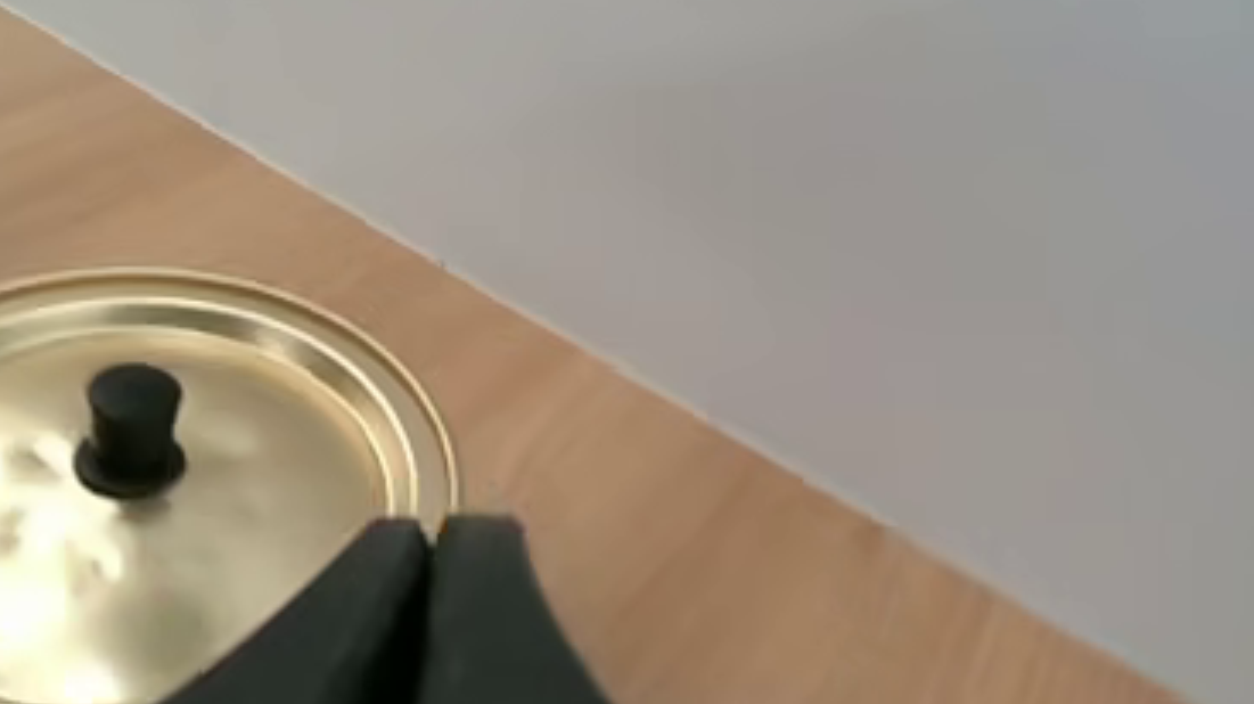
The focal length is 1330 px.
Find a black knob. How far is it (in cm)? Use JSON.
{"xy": [131, 459], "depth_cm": 32.3}
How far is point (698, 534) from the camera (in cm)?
46.2
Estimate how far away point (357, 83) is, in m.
0.554
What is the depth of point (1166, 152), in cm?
38.4
